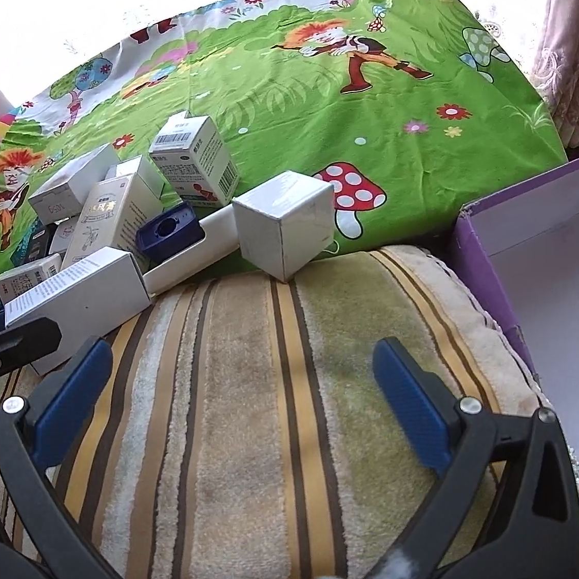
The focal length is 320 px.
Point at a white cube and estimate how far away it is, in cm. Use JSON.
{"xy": [283, 217], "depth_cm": 14.4}
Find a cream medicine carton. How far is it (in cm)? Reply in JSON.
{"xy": [189, 152], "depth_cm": 20.7}
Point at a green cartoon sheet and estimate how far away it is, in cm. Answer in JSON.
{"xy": [363, 80], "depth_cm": 29.9}
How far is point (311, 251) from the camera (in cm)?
16.4
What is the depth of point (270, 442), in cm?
8.8
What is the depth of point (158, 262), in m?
0.23
